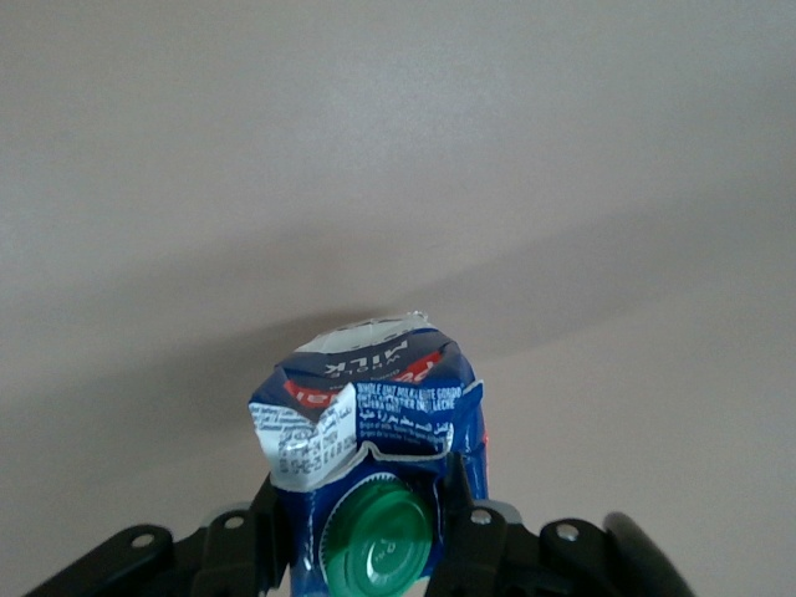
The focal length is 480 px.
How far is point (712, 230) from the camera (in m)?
0.413
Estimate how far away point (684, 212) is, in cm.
40.5
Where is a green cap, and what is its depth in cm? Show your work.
Pixel: (377, 534)
Edges: (323, 536), (432, 536)
Apparent size = 432 − 323 = 109 px
Actual size ≈ 2.9 cm
Depth = focal length × actual size / apparent size = 480 × 2.9 / 109 = 12.8 cm
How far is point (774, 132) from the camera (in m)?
0.397
